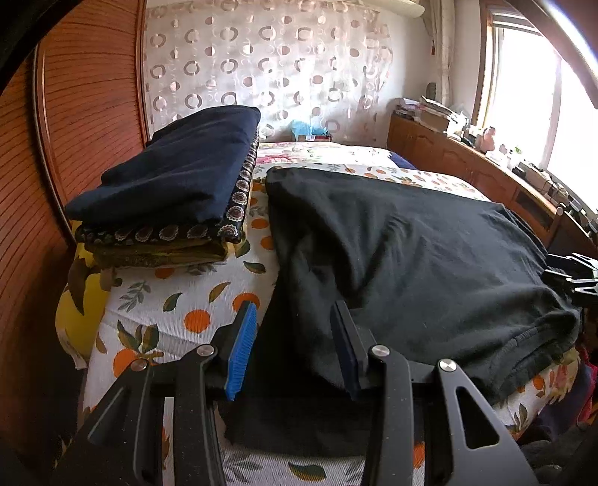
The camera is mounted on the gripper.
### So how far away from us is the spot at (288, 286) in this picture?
Relative to the camera, the spot at (288, 286) sits at a depth of 16.2 centimetres.

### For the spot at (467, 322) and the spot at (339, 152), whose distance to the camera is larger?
In terms of distance to the camera, between the spot at (467, 322) and the spot at (339, 152) the larger belongs to the spot at (339, 152).

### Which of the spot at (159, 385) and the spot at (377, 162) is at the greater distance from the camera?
Of the two, the spot at (159, 385) and the spot at (377, 162), the farther is the spot at (377, 162).

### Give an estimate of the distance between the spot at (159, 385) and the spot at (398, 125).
The real-world distance between the spot at (159, 385) and the spot at (398, 125) is approximately 234.8 centimetres.

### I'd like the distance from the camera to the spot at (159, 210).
The range from the camera to the spot at (159, 210) is 13.1 centimetres.

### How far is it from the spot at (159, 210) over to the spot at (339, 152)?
A straight line from the spot at (159, 210) to the spot at (339, 152) would be 128.7 centimetres long.

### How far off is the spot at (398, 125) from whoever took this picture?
The z-distance from the camera to the spot at (398, 125) is 176.9 centimetres.

